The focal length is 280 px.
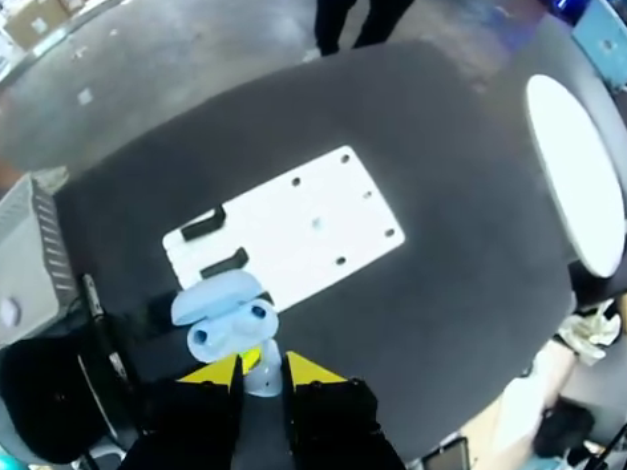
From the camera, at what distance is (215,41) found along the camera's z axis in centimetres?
131.3

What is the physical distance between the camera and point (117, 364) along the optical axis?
124 mm

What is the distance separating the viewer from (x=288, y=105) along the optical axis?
411 mm

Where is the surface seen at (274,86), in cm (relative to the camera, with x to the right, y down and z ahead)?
(-5.7, -24.6, 41.7)

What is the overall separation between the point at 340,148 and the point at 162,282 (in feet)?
1.032

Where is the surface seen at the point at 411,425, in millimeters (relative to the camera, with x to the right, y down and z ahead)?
(157, 276, 330)

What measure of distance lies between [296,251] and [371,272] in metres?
0.103

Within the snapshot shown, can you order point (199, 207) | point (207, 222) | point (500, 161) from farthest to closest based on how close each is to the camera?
point (500, 161) → point (199, 207) → point (207, 222)

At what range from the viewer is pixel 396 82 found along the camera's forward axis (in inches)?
17.55

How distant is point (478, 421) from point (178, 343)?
1.057 m

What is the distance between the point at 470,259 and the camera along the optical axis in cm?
39.1

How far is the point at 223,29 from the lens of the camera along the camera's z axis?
134.0 centimetres

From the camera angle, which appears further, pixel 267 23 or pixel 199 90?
pixel 267 23

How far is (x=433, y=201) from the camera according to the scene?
0.403m

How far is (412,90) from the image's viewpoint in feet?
1.464

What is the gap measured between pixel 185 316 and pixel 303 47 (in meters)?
1.654

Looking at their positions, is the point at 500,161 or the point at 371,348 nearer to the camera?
the point at 371,348

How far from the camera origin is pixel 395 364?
348 mm

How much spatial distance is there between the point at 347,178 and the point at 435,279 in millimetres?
190

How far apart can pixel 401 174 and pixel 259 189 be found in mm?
211

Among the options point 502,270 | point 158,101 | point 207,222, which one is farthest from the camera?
point 158,101

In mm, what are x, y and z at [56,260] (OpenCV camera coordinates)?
(-371, 31, 282)

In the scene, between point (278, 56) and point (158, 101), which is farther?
point (278, 56)
